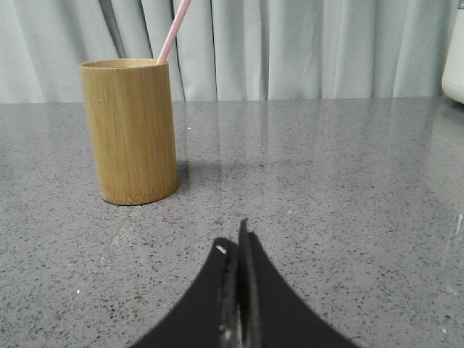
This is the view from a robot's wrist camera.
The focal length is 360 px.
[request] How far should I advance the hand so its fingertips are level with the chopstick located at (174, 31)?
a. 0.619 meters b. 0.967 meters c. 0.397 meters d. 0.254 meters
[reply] d
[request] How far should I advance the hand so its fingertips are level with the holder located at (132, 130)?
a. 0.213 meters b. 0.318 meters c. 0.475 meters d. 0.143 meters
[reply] a
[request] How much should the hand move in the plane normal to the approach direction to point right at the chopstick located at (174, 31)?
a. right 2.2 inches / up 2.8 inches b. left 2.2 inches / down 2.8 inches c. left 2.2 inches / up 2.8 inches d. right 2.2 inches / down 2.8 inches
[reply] c
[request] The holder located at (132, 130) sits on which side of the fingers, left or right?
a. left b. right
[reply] a
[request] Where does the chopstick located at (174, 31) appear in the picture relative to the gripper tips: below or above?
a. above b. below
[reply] a
